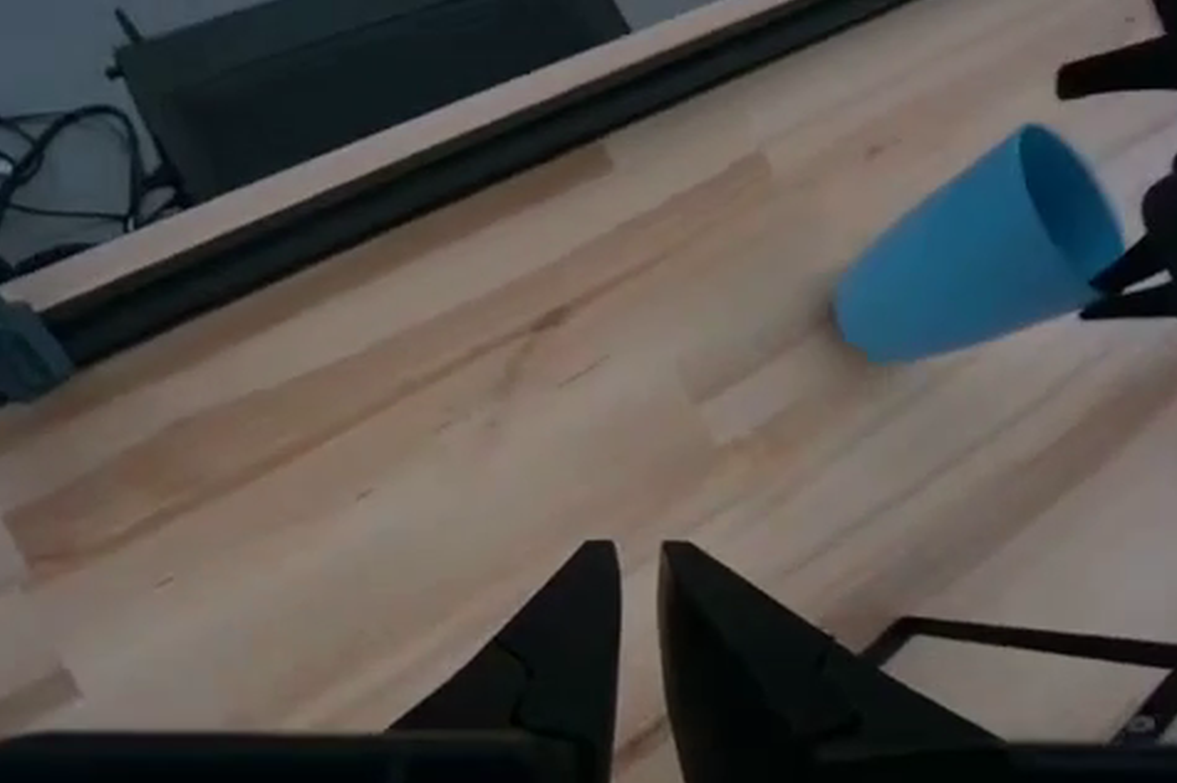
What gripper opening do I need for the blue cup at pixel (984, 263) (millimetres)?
approximately 66 mm
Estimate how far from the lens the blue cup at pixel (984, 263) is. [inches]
approximately 12.5 in
